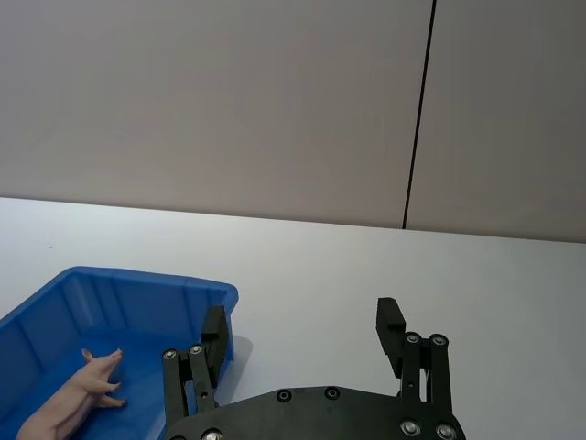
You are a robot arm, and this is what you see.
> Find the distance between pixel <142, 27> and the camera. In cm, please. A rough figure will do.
The camera is 50 cm from pixel <142, 27>.
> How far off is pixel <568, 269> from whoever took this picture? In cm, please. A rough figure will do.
Looks like 46 cm.
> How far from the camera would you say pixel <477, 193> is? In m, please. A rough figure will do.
I'd estimate 0.51 m.
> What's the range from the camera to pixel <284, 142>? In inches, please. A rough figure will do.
Pixel <284, 142> sits about 21 in away.
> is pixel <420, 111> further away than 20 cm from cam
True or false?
true
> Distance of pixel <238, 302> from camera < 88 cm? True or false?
true
